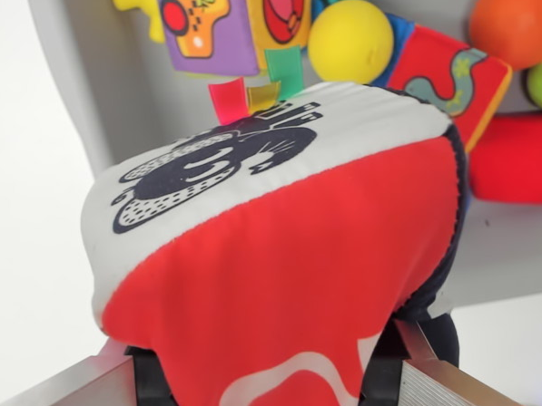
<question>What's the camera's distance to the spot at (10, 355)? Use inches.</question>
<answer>approx. 19.7 in</answer>
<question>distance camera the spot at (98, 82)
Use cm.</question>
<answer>approx. 33.1 cm</answer>
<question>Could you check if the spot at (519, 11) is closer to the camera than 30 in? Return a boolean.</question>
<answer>true</answer>
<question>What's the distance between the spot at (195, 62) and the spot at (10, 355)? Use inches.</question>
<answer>approx. 15.3 in</answer>
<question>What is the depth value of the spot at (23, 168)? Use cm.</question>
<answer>approx. 44.2 cm</answer>
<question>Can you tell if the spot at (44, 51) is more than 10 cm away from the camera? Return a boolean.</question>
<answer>true</answer>
